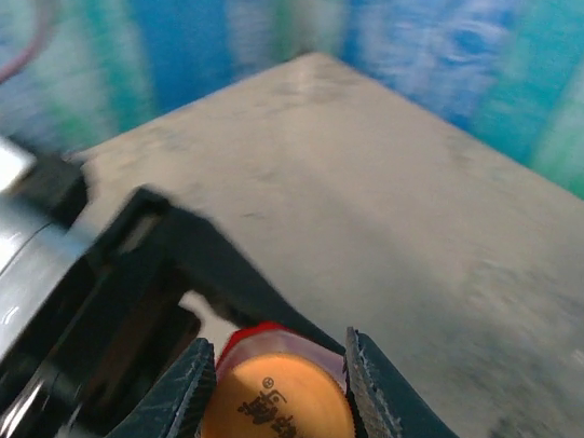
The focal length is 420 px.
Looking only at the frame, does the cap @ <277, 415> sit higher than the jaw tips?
no
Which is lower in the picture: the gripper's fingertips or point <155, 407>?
point <155, 407>
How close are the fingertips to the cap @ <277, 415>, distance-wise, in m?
0.026 m
